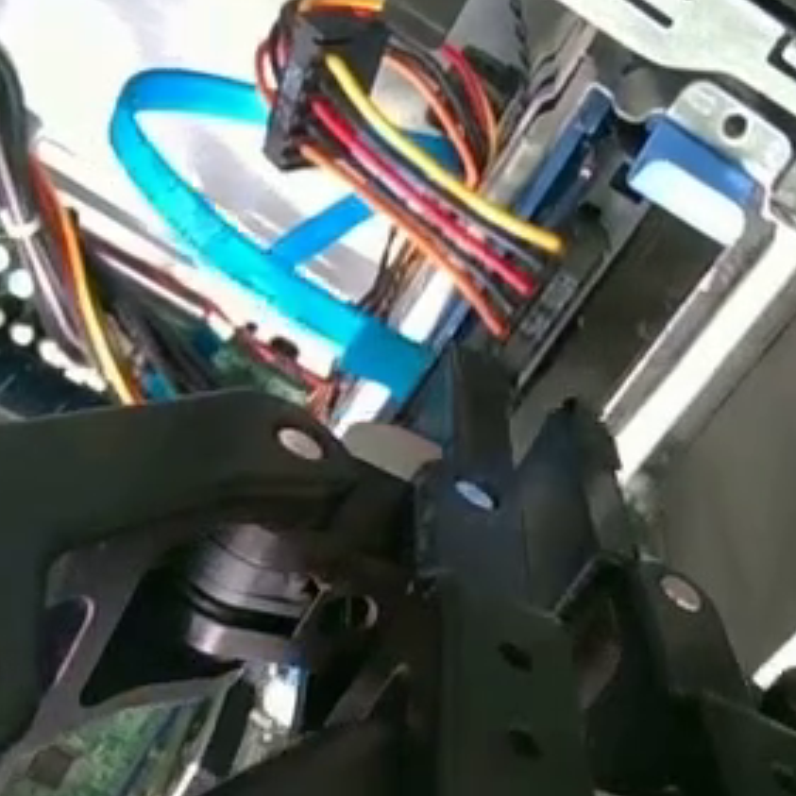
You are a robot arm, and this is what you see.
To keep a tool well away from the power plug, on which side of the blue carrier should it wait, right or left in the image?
right
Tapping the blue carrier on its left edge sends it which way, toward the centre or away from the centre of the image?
away from the centre
